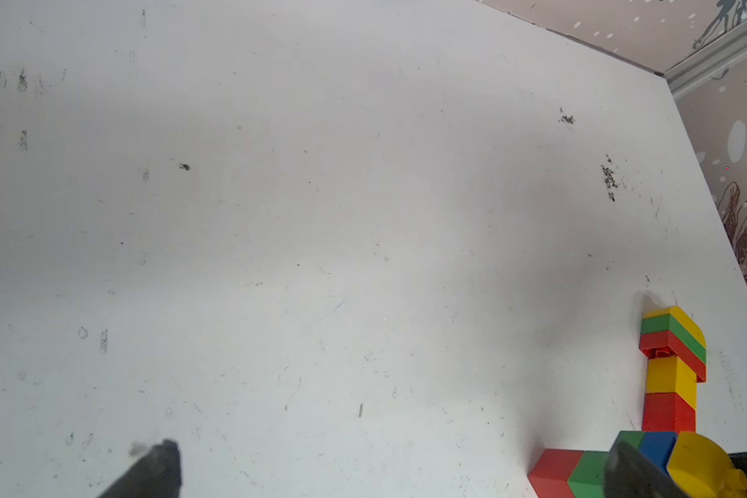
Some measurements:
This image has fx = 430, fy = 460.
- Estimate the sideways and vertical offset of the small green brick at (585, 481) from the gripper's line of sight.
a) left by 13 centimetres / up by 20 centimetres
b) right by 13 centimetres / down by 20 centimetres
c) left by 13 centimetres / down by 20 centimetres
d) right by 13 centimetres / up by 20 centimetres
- b) right by 13 centimetres / down by 20 centimetres
